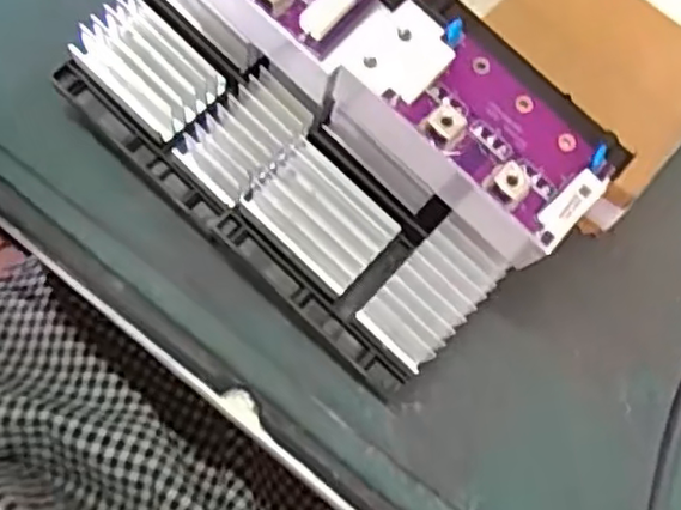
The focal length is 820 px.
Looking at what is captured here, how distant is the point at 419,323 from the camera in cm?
33.4

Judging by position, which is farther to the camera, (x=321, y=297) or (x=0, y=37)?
(x=0, y=37)

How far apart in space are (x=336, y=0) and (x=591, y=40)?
12.1 cm

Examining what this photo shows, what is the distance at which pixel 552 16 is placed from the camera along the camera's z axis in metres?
0.349

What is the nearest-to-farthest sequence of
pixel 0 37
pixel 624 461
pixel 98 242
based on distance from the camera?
pixel 624 461, pixel 98 242, pixel 0 37

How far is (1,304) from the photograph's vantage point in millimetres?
584

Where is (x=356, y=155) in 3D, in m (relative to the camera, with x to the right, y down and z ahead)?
(0.007, -0.044, 0.349)

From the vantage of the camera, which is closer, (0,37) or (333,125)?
(333,125)

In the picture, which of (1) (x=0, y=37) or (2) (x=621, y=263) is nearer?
(2) (x=621, y=263)

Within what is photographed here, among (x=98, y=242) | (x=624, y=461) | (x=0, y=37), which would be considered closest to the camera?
(x=624, y=461)

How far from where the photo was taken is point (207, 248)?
1.213ft

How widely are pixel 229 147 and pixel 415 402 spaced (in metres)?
0.134

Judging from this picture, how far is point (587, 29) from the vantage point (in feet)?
1.133

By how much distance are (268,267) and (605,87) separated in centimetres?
16.1

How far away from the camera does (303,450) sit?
0.354 m

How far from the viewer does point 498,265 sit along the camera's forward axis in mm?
337

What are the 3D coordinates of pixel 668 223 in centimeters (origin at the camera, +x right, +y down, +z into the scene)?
(14.9, -1.5, 36.6)

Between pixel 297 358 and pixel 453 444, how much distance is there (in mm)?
74

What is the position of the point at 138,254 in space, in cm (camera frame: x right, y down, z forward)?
(-9.0, -0.2, 37.5)

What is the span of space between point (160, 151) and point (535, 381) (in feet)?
0.630

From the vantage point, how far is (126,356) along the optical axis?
587mm

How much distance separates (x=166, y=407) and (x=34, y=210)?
0.237 m

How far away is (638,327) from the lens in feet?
1.179
